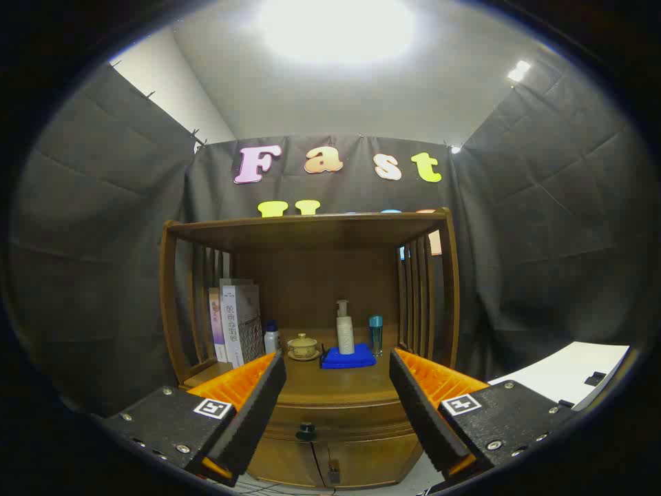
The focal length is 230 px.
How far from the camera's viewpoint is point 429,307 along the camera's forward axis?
42.5 centimetres

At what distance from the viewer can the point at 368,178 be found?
1.22 m

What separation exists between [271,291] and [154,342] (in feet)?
2.18

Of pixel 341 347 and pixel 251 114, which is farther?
pixel 251 114

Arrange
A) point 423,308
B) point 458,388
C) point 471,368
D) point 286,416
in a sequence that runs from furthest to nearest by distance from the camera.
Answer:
point 471,368, point 423,308, point 286,416, point 458,388

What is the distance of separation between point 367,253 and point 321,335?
0.32 m

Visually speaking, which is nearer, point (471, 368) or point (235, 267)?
point (235, 267)

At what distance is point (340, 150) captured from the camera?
131.9 cm

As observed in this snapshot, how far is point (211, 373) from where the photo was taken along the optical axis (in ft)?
1.32

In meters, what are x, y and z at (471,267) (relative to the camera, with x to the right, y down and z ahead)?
(0.784, 0.117, 1.079)

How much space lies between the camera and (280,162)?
1.30 m

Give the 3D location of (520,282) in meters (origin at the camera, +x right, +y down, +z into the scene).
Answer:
(0.838, 0.161, 0.722)

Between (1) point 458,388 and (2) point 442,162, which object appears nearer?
(1) point 458,388

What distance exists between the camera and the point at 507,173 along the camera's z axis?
2.667 ft

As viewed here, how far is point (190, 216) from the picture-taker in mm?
1089

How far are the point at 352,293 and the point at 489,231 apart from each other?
86.8 cm

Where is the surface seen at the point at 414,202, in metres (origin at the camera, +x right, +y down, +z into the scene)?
(0.474, -0.296, 1.190)

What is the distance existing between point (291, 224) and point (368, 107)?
9.248 feet

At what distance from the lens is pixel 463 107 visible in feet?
6.29

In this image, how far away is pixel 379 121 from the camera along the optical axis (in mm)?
2537

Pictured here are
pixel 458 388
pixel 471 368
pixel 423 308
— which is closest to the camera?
pixel 458 388

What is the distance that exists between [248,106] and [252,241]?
2.90 m

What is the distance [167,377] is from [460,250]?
1703 mm
